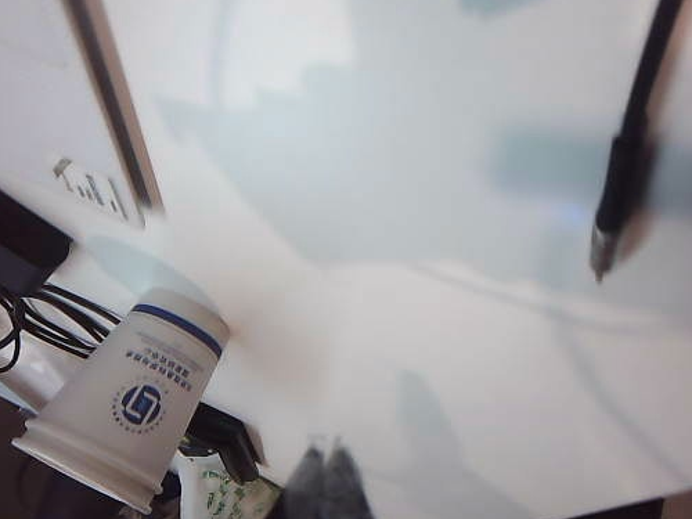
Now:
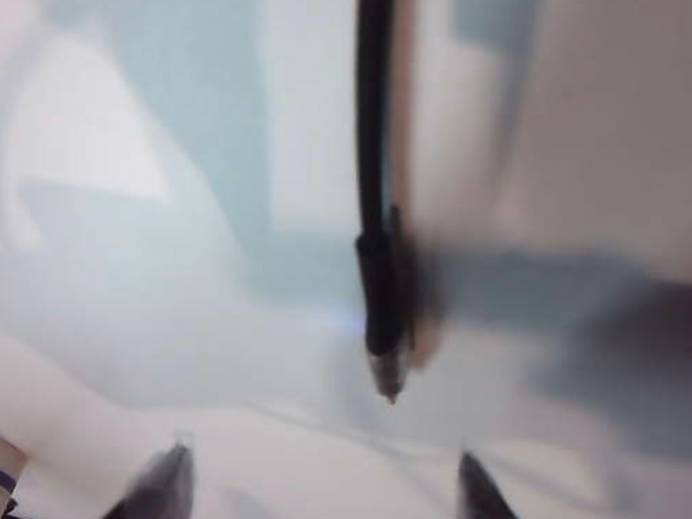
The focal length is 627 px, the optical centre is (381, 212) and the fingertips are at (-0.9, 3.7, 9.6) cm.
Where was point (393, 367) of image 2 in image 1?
[614, 245]
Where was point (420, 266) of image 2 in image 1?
[652, 167]
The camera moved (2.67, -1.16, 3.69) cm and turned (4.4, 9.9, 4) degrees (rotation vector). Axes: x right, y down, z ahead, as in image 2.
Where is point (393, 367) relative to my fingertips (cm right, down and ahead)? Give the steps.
In image 1: (614, 245)
Lens distortion: small
Without the rotation = (614, 245) rotated by (-4.4, -9.9, -4) degrees = (501, 279)
Shift in x = 501 - 393 = 108 px
Pixels from centre = 501 - 381 = 120 px
Depth = (focal length × move right - pixels from centre × move ahead) / shift = (627 × 2.67 - 120 × 3.69) / 108 = (1674.09 - 442.8) / 108 = 1231.29 / 108 = 11.4 cm
Right of the camera = (x - centre x) × depth / focal length = (393 - 381) × 11.4 / 627 = 0.2 cm
Down from the camera = (y - centre y) × depth / focal length = (367 - 212) × 11.4 / 627 = 2.8 cm
Offset = (right, down, depth) - fingertips = (0.2, 2.8, 11.4) - (-0.9, 3.7, 9.6) = (1.1, -0.9, 1.8) cm
Is that point where the fingertips would close? no
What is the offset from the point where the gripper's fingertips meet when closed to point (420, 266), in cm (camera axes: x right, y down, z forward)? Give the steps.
In image 1: (652, 167)
Lens distortion: small
Without the rotation = (652, 167) rotated by (-4.4, -9.9, -4) degrees = (529, 202)
Shift in x = 529 - 420 = 109 px
Pixels from centre = 529 - 381 = 148 px
Depth = (focal length × move right - pixels from centre × move ahead) / shift = (627 × 2.67 - 148 × 3.69) / 109 = (1674.09 - 546.12) / 109 = 1127.97 / 109 = 10.3 cm
Right of the camera = (x - centre x) × depth / focal length = (420 - 381) × 10.3 / 627 = 0.6 cm
Down from the camera = (y - centre y) × depth / focal length = (266 - 212) × 10.3 / 627 = 0.9 cm
Offset = (right, down, depth) - fingertips = (0.6, 0.9, 10.3) - (-0.9, 3.7, 9.6) = (1.5, -2.8, 0.7) cm
Is that point where the fingertips would close? no
